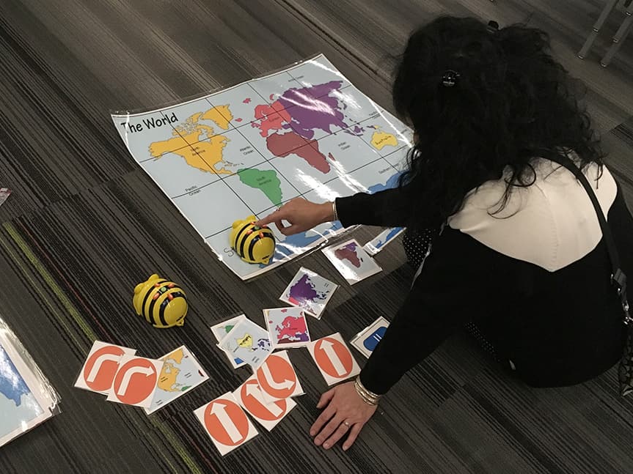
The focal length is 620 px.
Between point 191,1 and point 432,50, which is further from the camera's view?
point 191,1

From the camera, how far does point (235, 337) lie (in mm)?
1356

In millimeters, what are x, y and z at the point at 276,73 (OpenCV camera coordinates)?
(-124, -513, 1951)

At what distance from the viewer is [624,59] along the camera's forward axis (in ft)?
7.64

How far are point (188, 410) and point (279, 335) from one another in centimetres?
25

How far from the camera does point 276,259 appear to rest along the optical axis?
58.9 inches

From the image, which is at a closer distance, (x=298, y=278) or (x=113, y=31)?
(x=298, y=278)

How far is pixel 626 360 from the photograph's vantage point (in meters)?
1.17

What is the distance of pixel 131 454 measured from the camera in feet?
3.87

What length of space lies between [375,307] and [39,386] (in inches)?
28.8

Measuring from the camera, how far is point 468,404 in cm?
134

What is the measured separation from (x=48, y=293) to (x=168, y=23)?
3.59 ft

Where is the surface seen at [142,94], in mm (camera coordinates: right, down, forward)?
(-507, -417, 1823)

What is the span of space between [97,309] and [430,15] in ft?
5.51

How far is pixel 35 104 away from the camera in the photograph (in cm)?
176

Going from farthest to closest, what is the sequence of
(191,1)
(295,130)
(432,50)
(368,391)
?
(191,1)
(295,130)
(368,391)
(432,50)

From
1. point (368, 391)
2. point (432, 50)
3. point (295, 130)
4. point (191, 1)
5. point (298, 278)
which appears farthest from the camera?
point (191, 1)

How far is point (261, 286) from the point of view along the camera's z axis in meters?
1.45

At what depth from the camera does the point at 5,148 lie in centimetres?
164

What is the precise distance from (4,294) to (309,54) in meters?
1.20

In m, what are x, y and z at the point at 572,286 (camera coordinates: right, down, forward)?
(0.41, 0.08, 0.99)

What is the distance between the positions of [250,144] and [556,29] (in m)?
1.44
